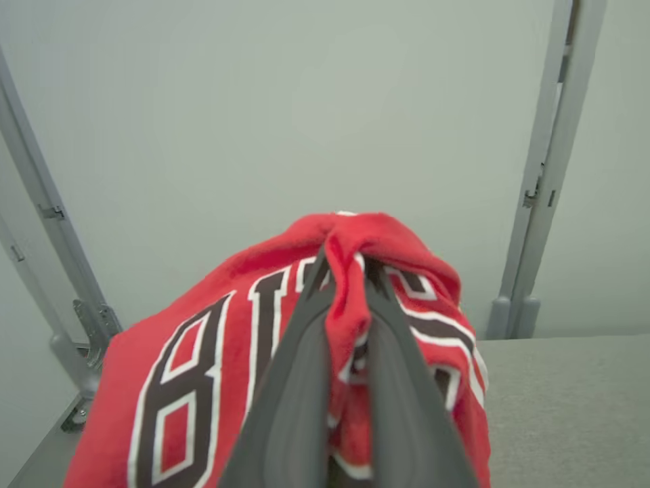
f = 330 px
- For my depth test, please say which of the spot at pixel (x=254, y=236) and the spot at pixel (x=374, y=67) is the farther object.
- the spot at pixel (x=254, y=236)
- Report the point-to-point distance between the spot at pixel (x=541, y=232) and the spot at pixel (x=254, y=236).
- 60.5 cm
- What is the distance between the spot at pixel (x=179, y=218) and the spot at pixel (x=41, y=375), measured point to point?
- 47.5 cm
- Estimate how far from the lens the spot at pixel (x=541, y=232) is.
- 67.3 cm
- Which object lies further away from the lens, the spot at pixel (x=364, y=117) or the spot at pixel (x=179, y=218)?
- the spot at pixel (x=179, y=218)
- Depth reading at the spot at pixel (x=41, y=375)?
- 73.0 cm
- Camera-to-spot at pixel (x=240, y=152) range?
- 62.8 cm
